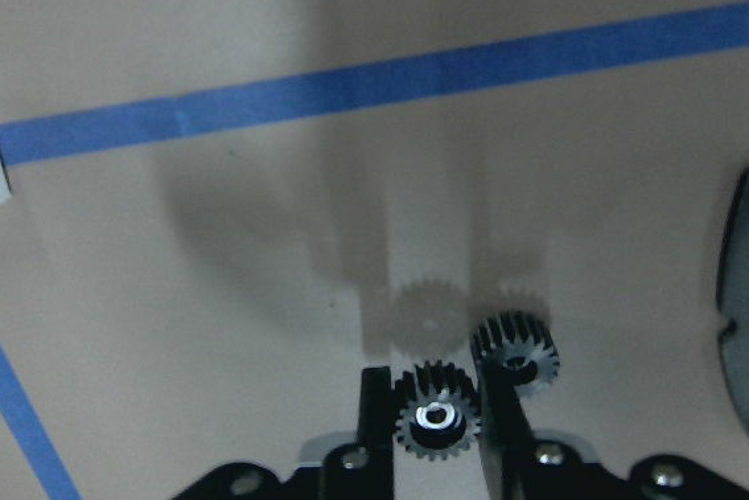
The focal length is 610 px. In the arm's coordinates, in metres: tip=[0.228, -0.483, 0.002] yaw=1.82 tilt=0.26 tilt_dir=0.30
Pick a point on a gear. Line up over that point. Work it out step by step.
Gear: at (437, 423)
Where the gripper would land: (434, 404)
Offset right in the image ≈ 0.000 m
Offset up in the image ≈ 0.001 m
Image right, in the arm's axes = (cos(yaw), sin(yaw)) = (cos(1.82), sin(1.82)) = (-0.247, 0.969)
Image up, in the arm's axes = (-sin(yaw), cos(yaw)) = (-0.969, -0.247)
Move = offset right * image right + offset up * image up = 0.000 * (-0.247, 0.969) + 0.001 * (-0.969, -0.247) = (-0.001, 0.000) m
New position = tip + move = (0.228, -0.483) + (-0.001, 0.000) = (0.227, -0.483) m
Distance to move = sqrt((-0.001)^2 + 0.000^2) = 0.001 m
Lined up to begin with (within 0.02 m)? 0.001 < 0.02, so yes
